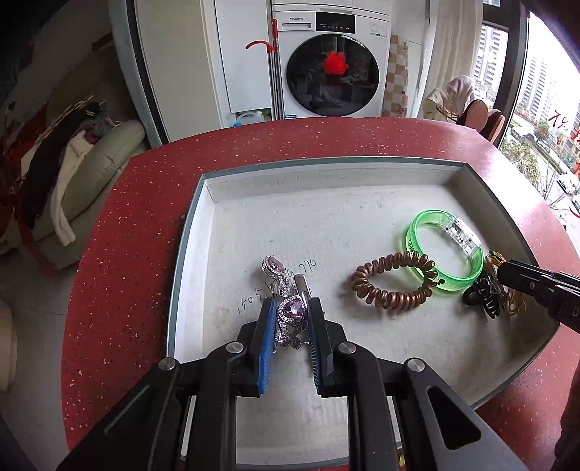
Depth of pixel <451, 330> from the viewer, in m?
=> 0.121
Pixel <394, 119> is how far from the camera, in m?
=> 0.333
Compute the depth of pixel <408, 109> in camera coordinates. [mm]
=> 1096
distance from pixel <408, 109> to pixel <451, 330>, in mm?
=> 1500
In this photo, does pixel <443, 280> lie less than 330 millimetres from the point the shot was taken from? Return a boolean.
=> True
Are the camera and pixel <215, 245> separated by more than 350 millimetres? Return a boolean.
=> False
